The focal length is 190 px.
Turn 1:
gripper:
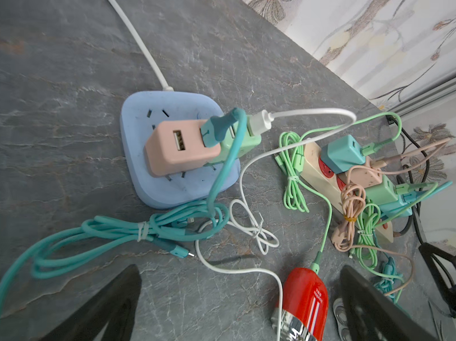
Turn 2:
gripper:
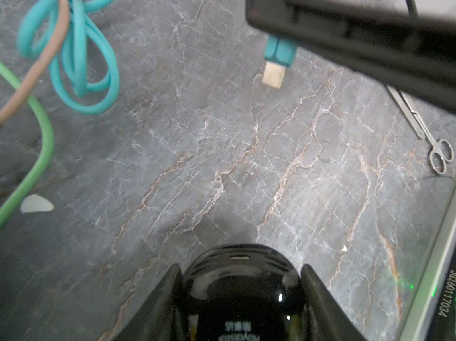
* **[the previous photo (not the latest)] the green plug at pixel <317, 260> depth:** 226 mm
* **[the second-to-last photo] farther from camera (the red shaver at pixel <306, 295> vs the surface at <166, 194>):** the red shaver at pixel <306, 295>
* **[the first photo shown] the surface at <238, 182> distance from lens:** 224 mm
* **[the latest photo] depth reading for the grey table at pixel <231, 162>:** 132 mm
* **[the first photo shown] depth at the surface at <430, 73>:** 516 mm
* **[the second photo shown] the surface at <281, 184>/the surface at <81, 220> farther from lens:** the surface at <281, 184>
